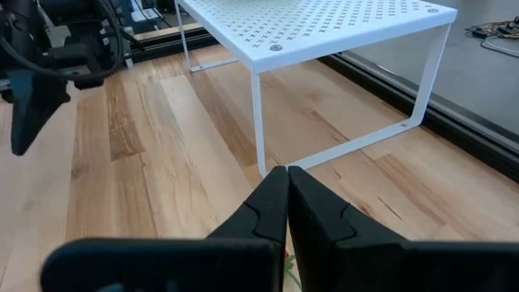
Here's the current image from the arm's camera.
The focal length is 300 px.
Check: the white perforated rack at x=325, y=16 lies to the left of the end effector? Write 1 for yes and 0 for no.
0
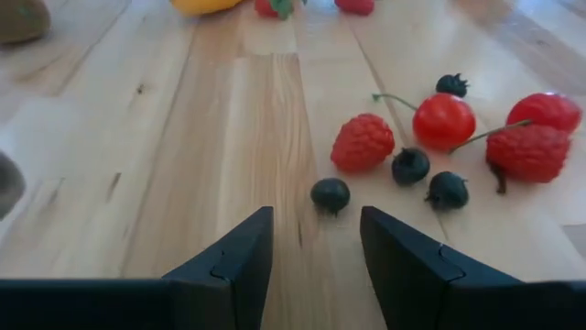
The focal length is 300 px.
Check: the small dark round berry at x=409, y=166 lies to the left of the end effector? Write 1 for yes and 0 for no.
0
